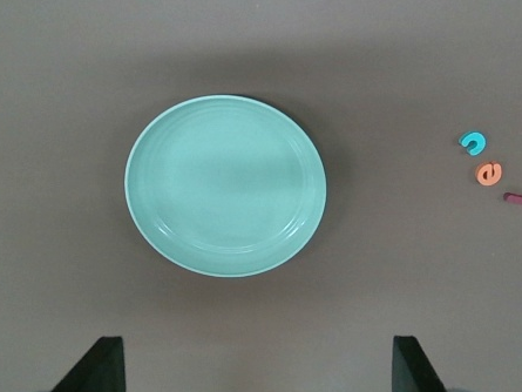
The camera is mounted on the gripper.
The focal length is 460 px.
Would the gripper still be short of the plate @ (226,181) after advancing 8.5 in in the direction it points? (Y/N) Y.
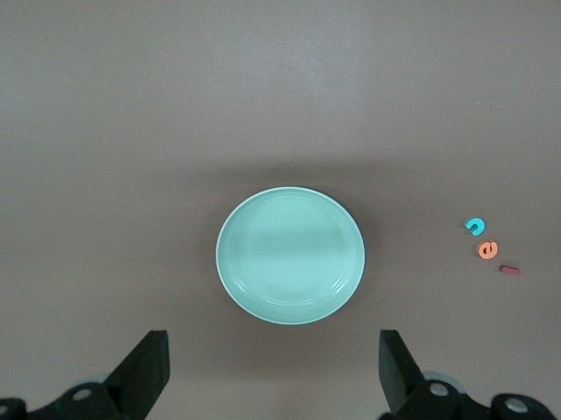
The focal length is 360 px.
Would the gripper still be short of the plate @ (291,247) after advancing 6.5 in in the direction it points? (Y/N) Y.
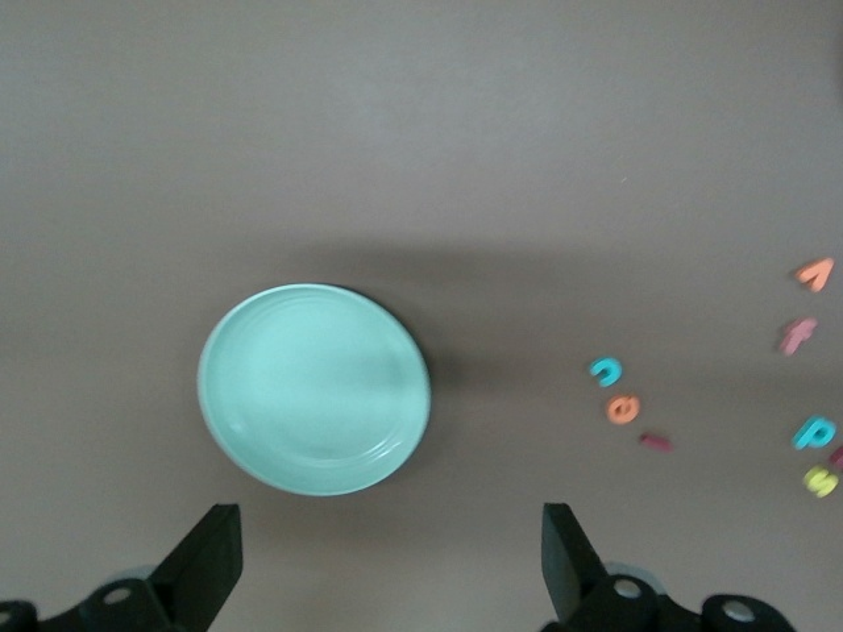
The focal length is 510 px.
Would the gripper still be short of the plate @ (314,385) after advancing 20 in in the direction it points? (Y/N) N.
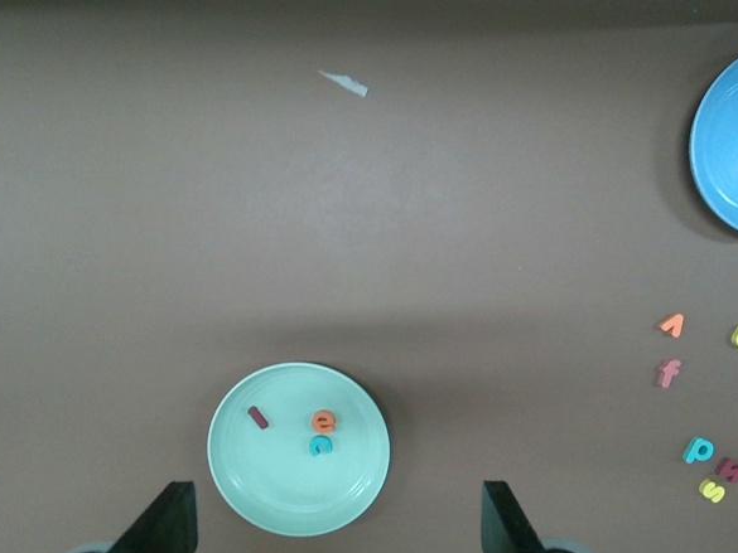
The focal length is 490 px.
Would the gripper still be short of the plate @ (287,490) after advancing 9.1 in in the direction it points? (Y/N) Y.
